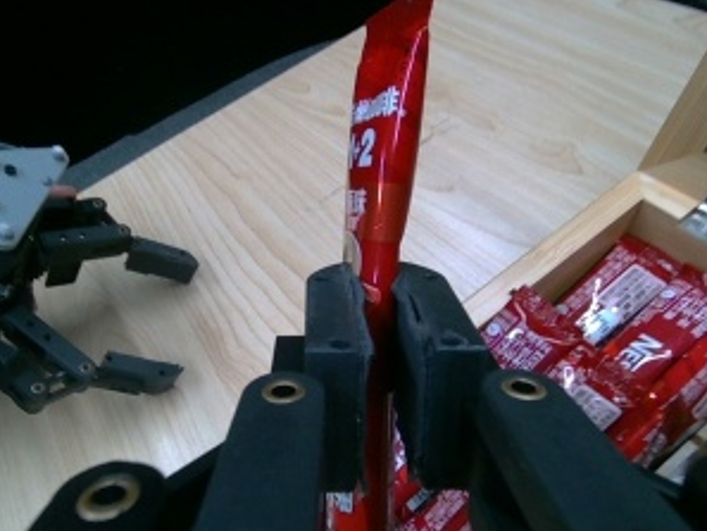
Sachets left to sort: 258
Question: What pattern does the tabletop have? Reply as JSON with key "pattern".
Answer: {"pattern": "wood grain"}

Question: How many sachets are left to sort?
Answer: There are 258 sachets left to sort.

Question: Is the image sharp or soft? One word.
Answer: Soft

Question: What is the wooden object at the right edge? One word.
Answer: Box

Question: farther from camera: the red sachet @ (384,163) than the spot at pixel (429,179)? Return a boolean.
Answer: False

